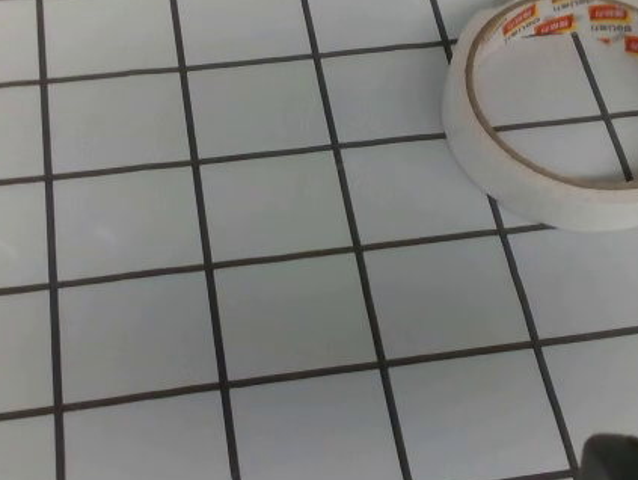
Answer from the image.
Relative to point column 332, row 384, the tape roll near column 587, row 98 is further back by 2.7 inches.
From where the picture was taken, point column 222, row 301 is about 12.0 inches away.
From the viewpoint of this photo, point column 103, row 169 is 12.9 inches away.
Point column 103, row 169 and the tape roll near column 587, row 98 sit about 7.3 inches from each other.
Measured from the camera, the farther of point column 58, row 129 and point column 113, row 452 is point column 58, row 129.
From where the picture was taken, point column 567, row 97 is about 14.2 inches away.
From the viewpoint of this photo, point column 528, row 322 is 12.1 inches away.
